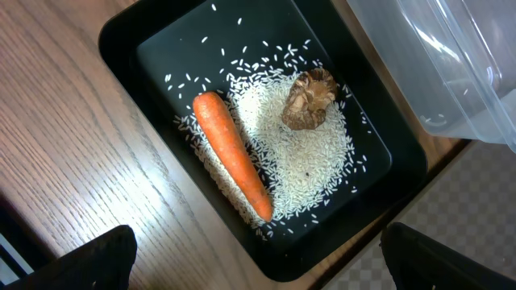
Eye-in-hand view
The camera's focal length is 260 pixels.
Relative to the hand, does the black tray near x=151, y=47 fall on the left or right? left
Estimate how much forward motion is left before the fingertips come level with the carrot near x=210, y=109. 14.6 cm
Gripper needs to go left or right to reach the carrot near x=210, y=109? left
